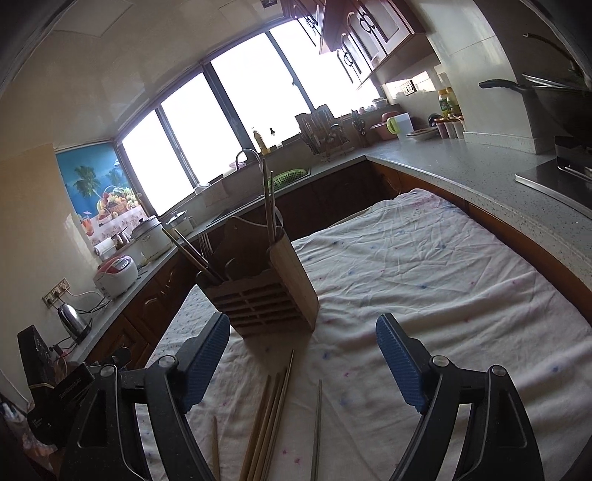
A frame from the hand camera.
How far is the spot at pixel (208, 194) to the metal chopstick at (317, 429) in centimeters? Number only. 201.6
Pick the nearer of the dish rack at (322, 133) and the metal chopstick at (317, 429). metal chopstick
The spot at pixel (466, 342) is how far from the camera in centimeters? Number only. 18.4
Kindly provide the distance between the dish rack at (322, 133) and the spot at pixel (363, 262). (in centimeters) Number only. 134.5
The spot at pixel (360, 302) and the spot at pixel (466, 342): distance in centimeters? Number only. 17.0
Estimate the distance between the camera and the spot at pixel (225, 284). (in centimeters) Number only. 31.2
